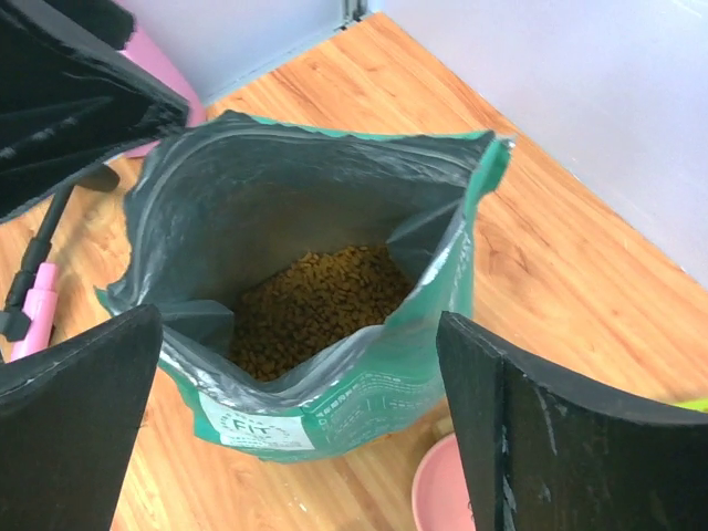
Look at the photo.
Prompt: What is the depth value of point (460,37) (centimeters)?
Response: 64.6 centimeters

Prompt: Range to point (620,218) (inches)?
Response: 23.4 inches

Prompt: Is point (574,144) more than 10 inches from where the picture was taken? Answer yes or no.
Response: yes

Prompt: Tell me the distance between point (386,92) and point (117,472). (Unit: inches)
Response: 25.8 inches

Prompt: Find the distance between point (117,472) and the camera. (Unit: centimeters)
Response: 11.5 centimeters

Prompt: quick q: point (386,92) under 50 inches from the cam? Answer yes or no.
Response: yes

